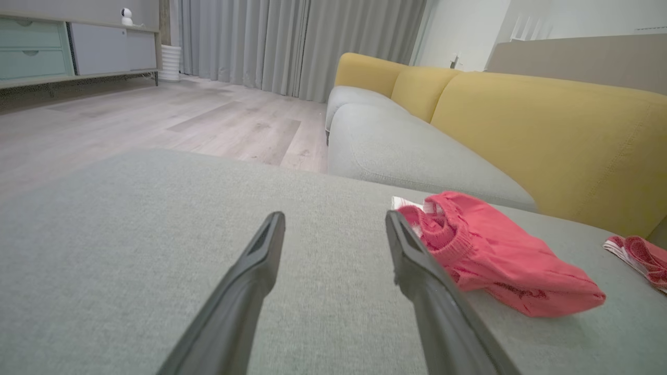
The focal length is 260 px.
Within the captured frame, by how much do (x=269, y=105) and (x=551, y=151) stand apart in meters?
2.495

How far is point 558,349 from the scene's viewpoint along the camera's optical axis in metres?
0.208

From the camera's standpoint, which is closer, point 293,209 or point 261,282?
point 261,282

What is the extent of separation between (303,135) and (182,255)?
1809 mm

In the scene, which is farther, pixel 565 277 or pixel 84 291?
pixel 565 277

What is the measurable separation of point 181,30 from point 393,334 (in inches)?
164.68

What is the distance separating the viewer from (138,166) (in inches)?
14.20

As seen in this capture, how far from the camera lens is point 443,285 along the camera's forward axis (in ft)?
0.230

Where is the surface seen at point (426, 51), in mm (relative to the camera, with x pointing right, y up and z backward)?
(1024, 1623, -2761)

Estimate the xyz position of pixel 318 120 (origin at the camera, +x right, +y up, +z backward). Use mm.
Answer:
(-149, 775, -2508)

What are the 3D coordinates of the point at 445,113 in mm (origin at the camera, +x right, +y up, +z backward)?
(639, 483, -1437)

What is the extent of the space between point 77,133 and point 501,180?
1847 millimetres

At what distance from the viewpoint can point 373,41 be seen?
10.534ft

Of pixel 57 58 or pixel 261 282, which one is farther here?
pixel 57 58

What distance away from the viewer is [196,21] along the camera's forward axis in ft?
10.143

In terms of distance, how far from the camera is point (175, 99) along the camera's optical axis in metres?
2.134

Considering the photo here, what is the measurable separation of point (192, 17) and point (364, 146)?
3.624 meters

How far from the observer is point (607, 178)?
1.972 feet

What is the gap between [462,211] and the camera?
32.5 centimetres

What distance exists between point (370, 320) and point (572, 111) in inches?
35.23

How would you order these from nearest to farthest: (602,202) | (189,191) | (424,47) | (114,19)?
(189,191), (602,202), (114,19), (424,47)

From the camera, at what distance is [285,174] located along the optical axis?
1.390 feet

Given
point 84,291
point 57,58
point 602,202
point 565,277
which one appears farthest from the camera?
point 57,58
